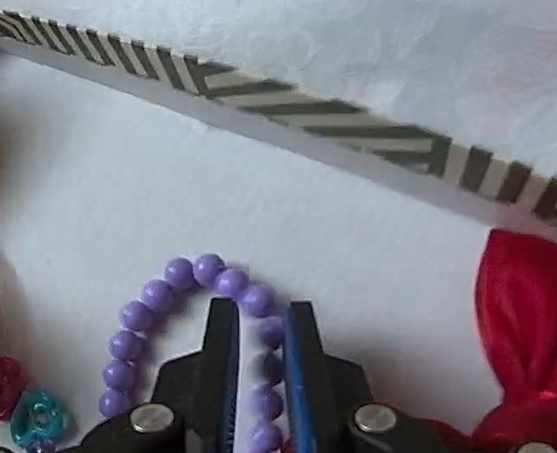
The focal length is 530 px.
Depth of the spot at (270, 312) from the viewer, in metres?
0.146 metres
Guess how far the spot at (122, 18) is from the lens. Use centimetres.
18.5 centimetres
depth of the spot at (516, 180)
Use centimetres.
11.6 centimetres
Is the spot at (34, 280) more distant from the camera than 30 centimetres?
Nope
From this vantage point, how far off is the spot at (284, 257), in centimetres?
15.3 centimetres
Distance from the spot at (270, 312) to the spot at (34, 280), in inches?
3.3 inches
